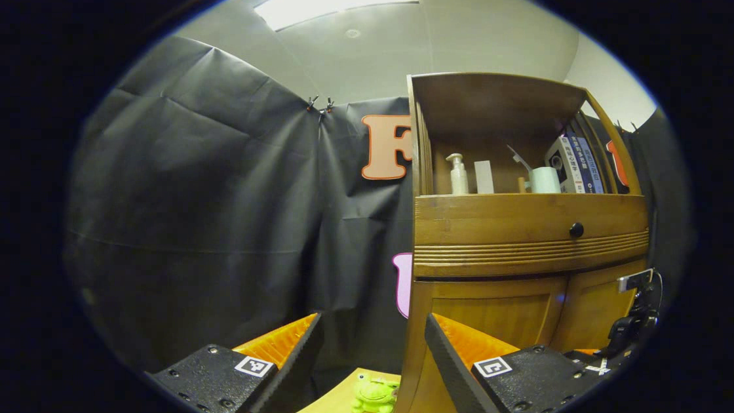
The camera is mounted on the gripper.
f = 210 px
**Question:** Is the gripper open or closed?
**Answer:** The gripper is open.

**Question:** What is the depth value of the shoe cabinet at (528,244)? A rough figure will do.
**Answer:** 23 cm.

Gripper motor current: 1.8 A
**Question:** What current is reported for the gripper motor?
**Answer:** The reported gripper motor current is 1.8 A.

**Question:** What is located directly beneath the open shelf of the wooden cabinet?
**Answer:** A drawer with a dark round knob

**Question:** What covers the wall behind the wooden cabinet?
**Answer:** Black sheeting or curtain material

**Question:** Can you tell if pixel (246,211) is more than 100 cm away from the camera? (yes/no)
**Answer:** No.

